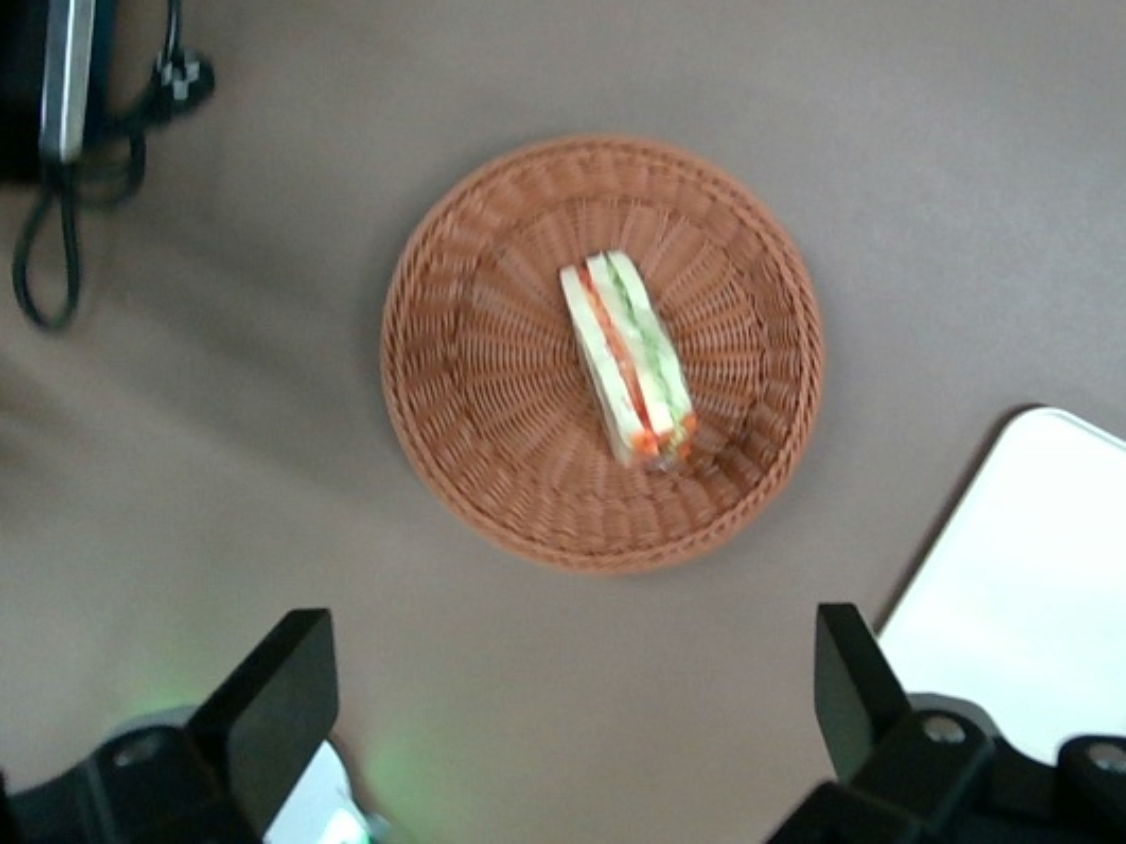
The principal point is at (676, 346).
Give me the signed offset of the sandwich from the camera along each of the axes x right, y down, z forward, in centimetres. (-3.2, 0.6, 50.8)
